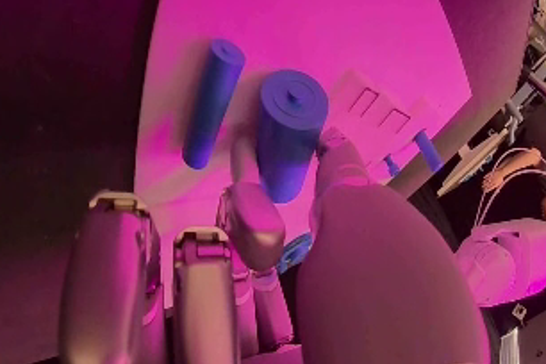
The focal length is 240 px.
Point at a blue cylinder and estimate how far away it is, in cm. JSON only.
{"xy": [225, 59], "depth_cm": 7.7}
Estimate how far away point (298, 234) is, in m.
0.355
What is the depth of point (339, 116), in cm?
14.9
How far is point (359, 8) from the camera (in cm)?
10.3
